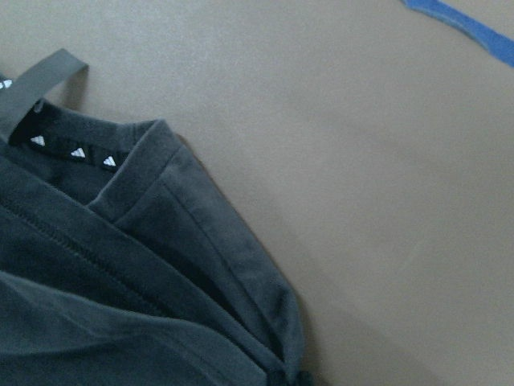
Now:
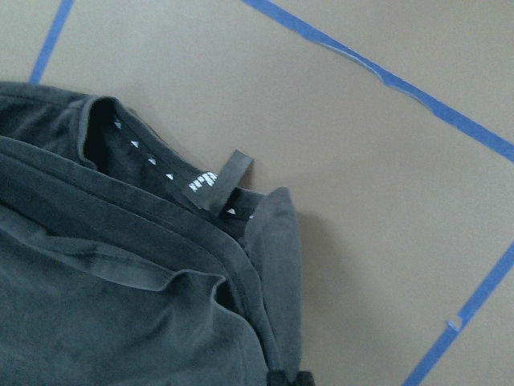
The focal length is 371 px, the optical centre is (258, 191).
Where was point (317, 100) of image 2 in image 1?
[296, 31]
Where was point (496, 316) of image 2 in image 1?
out of view
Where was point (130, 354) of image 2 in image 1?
out of view
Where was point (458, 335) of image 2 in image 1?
out of view
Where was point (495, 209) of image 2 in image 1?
out of view
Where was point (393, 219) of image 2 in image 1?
[420, 229]
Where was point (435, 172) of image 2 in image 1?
[493, 149]
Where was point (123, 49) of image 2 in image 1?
out of view
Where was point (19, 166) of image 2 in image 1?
out of view
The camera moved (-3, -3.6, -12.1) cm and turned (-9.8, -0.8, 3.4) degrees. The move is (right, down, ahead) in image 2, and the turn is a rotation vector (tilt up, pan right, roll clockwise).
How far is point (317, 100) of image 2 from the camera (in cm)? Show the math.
In image 1: (296, 31)
Lens distortion: small
With the camera's turn undone = (296, 31) rotated by (9.8, 0.8, -3.4) degrees = (293, -54)
Disparity in y = -54 − 100 = -154 px
Pixels from centre = -54 − 191 = -245 px
Depth = (focal length × move down − pixels from centre × move ahead) ÷ disparity = (371 × (-3.6) − (-245) × (-12.1)) ÷ (-154) = (-1335.6 − 2964.5) ÷ (-154) = -4300.1 ÷ (-154) = 27.9 cm
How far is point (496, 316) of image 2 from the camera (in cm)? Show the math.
In image 1: out of view, so can't triangulate
Depth ≈ 27.1 cm
